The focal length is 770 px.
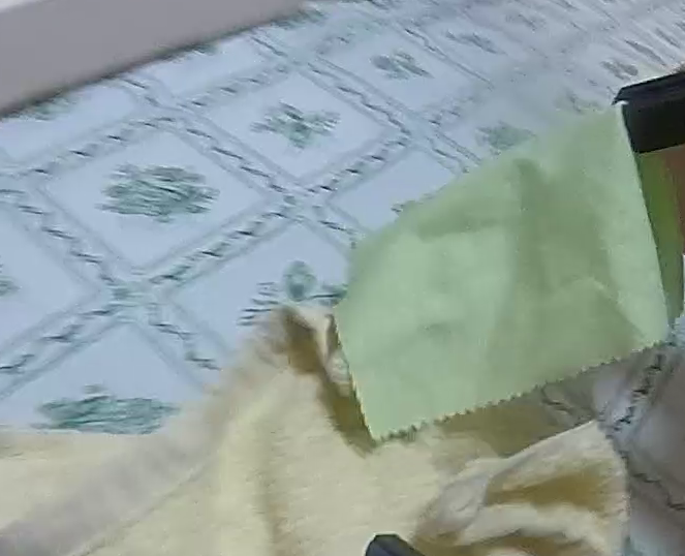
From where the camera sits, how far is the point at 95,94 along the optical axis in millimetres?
375

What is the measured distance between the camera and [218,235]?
322 millimetres

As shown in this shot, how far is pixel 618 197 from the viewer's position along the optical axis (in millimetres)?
223

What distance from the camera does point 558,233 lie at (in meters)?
0.230

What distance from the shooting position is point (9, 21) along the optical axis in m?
0.322

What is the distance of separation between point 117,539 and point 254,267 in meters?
0.148

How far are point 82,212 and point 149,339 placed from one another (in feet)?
0.248

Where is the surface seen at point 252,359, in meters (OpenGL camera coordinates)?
(-0.030, -0.027, -0.258)

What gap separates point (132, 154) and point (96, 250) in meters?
0.069

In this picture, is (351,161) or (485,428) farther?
(351,161)

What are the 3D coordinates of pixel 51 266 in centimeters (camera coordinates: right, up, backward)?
(-11.3, 0.6, -28.6)

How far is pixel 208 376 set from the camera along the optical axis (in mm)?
268

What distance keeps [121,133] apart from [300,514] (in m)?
0.218

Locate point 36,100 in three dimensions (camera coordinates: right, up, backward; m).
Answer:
(-0.149, 0.092, -0.358)

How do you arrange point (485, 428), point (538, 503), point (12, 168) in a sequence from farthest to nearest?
point (12, 168) > point (485, 428) > point (538, 503)

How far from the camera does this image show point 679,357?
1.147 feet

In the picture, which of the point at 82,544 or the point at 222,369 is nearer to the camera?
the point at 82,544

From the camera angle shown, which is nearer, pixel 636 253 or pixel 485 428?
pixel 636 253

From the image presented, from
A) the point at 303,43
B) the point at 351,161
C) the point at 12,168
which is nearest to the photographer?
the point at 12,168

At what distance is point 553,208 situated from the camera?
0.231 m

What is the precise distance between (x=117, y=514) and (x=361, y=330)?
0.097 meters

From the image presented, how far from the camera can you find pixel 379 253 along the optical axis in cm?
25.4

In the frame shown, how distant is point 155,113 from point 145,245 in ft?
0.329
